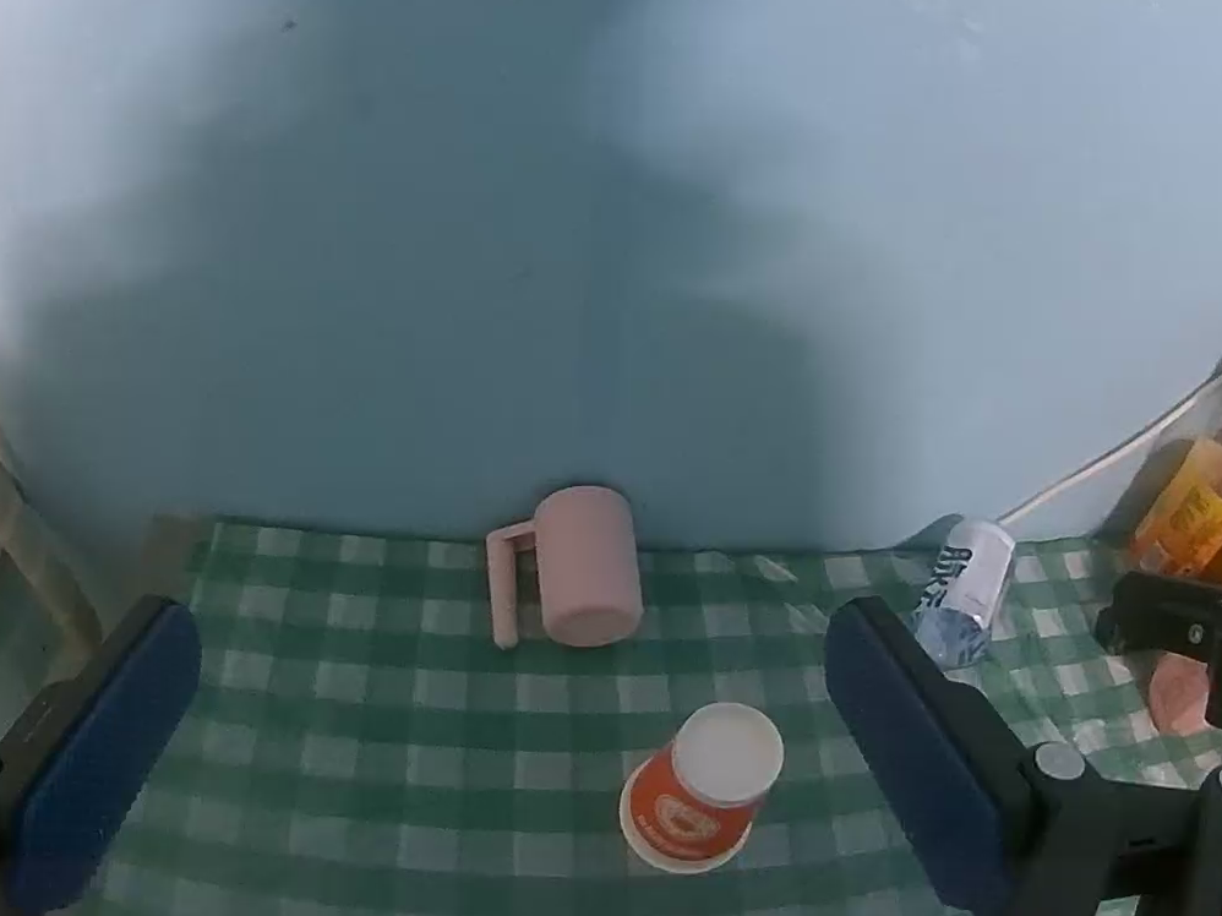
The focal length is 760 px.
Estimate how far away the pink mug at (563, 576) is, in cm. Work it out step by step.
True size ≈ 10.8 cm
Edges: (555, 493), (570, 644)
Size in pixels = √((570 - 555)² + (644 - 493)²) = 152 px
Depth = focal length · true size / size in pixels = 760 · 10.8 / 152 = 54.0 cm
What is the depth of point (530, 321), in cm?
45.5
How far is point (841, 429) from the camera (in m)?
0.497
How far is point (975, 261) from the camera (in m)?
0.405
